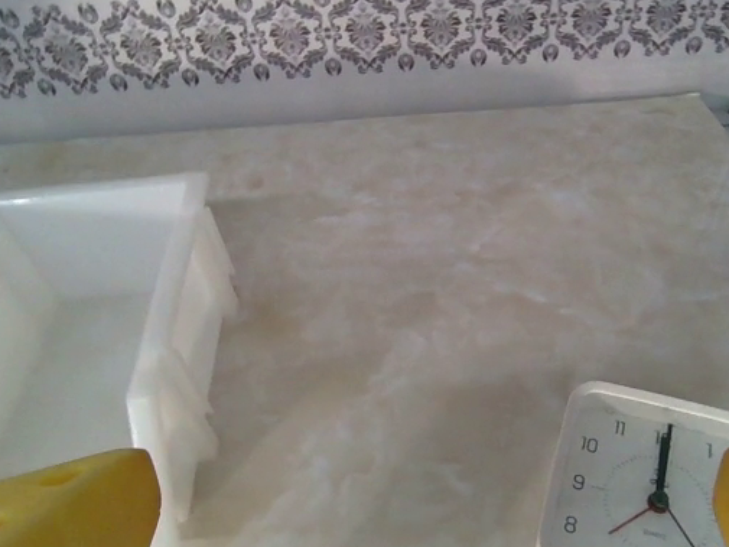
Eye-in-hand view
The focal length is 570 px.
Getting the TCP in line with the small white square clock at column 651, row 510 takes 8.3 cm right and 10.7 cm down.
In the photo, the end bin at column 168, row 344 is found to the left of the gripper.
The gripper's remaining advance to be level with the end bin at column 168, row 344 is 12.0 cm.
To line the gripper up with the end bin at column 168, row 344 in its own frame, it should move 10.6 cm left and 5.4 cm down.
